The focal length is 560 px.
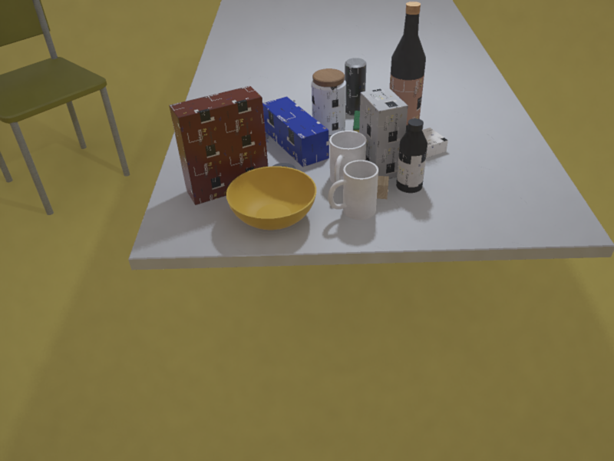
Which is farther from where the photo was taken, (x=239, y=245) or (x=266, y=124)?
(x=266, y=124)

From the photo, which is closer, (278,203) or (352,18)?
(278,203)

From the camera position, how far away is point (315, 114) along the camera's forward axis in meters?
1.323

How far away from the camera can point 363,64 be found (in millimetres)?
1344

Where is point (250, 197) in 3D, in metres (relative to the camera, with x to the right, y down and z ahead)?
(-0.114, -0.066, 1.130)

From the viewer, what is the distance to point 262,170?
1136 mm

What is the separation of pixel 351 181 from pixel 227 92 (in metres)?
0.304

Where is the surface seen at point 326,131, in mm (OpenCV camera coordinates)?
(43, -216, 1221)

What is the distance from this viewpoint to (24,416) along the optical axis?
1603 mm

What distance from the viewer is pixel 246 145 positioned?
112.1cm

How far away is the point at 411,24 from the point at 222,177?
0.510 meters

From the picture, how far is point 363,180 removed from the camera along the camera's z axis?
40.63 inches

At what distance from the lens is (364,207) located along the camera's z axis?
42.24 inches

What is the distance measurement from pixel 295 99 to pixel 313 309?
731mm

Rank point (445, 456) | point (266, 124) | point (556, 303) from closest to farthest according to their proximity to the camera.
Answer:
1. point (266, 124)
2. point (445, 456)
3. point (556, 303)

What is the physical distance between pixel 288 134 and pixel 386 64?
0.577 metres

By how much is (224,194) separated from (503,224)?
56.0 cm

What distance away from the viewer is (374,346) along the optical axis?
69.16 inches

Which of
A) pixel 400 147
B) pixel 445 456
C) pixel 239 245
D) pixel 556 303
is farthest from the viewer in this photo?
pixel 556 303

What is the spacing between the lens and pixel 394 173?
3.909 ft

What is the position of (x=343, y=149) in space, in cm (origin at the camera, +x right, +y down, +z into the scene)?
(7.3, -16.3, 112.0)

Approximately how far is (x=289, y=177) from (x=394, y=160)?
22.4 cm
